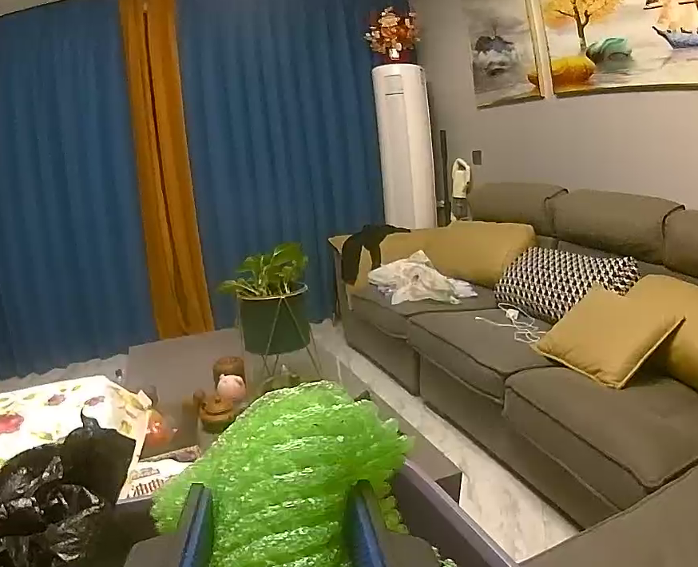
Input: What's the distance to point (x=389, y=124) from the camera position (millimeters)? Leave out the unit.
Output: 3099
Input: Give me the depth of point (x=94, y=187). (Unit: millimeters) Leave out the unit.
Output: 2681
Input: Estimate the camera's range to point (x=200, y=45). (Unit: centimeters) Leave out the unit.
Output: 279.2
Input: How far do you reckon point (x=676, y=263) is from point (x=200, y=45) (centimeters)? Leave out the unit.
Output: 281.3
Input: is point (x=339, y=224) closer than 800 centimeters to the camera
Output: Yes
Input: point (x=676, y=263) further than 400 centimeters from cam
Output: No
